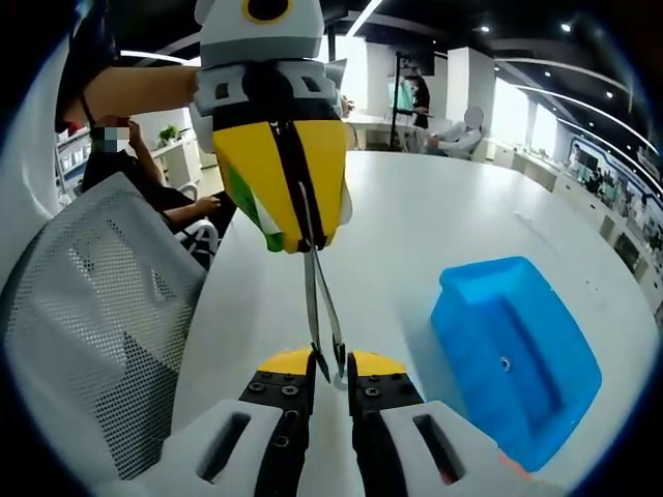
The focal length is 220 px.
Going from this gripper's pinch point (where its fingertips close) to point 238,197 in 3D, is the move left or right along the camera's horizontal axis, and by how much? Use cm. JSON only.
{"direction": "left", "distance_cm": 3.8}

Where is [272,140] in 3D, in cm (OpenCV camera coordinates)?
(-2.1, -4.0, 6.9)

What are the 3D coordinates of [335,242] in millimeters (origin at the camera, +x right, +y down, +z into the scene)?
(3, -13, 270)

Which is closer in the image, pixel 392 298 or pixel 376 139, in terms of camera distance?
pixel 392 298

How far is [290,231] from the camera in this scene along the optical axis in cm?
6.3

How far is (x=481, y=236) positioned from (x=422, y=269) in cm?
15.0

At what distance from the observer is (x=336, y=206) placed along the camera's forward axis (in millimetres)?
68

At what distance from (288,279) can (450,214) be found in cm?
28.9

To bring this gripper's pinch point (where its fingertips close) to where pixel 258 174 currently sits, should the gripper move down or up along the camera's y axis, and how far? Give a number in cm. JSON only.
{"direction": "up", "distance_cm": 8.7}

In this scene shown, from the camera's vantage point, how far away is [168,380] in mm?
131

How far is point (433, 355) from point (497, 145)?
3448 mm

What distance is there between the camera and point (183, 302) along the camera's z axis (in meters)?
0.20

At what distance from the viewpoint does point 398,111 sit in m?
1.55

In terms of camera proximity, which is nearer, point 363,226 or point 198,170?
point 363,226

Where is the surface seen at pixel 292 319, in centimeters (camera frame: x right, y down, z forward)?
(-3.5, 5.7, 18.2)

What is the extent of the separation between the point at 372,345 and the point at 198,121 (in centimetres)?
18.4

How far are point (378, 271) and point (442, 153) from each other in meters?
2.10

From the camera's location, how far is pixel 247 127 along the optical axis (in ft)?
0.23

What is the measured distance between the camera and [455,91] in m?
2.74

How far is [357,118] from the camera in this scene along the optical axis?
2.24 meters

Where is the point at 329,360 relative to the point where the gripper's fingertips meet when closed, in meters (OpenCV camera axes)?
(-0.006, 0.020, 0.026)

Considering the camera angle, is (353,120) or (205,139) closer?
(205,139)

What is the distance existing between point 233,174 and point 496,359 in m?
0.16

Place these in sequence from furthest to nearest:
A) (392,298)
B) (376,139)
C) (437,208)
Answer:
1. (376,139)
2. (437,208)
3. (392,298)

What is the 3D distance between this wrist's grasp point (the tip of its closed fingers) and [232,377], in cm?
8.7

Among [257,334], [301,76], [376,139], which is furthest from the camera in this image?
[376,139]

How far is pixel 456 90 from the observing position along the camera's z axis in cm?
270.6
